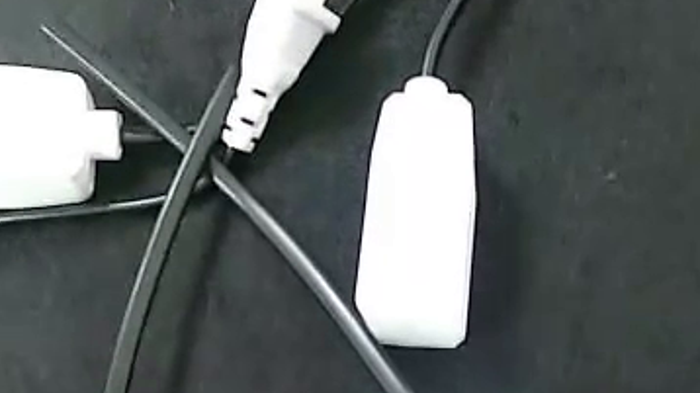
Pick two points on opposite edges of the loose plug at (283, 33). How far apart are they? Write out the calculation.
Actual span ≈ 1.7 cm
Endpoints: (248, 26), (318, 41)
Span in pixels = √((318 − 248)² + (41 − 26)²) = 72 px
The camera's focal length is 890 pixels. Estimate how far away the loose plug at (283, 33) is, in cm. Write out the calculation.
Depth = focal length × actual span ÷ span in pixels = 890 × 1.7 ÷ 72 = 21.0 cm
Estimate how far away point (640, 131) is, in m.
0.197
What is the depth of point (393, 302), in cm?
17.8
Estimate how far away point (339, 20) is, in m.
0.210
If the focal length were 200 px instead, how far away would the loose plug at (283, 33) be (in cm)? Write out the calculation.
Depth = focal length × actual span ÷ span in pixels = 200 × 1.7 ÷ 72 = 4.7 cm
